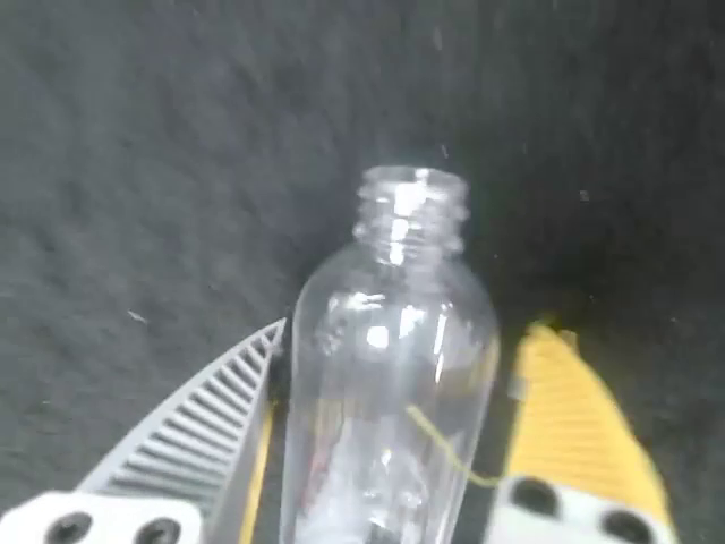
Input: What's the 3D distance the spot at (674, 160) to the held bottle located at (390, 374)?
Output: 3.1 inches
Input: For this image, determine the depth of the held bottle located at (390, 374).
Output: 4.0 inches
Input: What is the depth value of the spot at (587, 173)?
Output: 4.6 inches
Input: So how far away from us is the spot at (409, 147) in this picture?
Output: 4.6 inches
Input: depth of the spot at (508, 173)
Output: 4.6 inches
